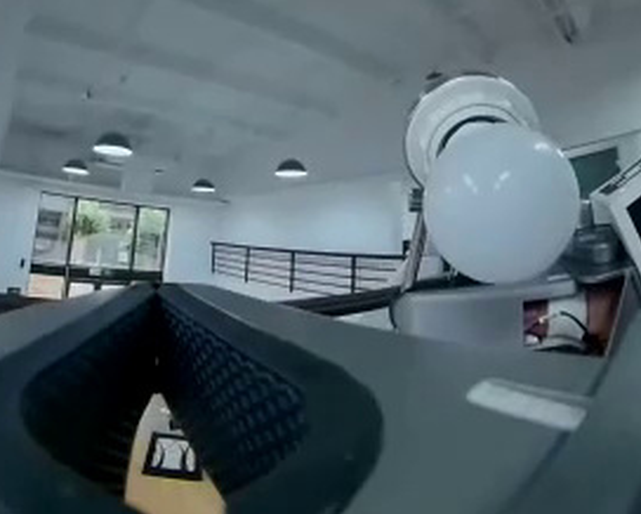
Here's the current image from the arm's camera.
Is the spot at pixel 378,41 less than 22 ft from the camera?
yep
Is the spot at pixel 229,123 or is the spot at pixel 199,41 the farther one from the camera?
the spot at pixel 229,123
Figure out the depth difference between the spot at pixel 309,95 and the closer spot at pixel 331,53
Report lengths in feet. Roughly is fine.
roughly 5 ft
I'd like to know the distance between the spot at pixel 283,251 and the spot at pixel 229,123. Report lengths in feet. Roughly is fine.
roughly 9 ft
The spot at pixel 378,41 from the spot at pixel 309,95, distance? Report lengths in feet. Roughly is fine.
roughly 6 ft
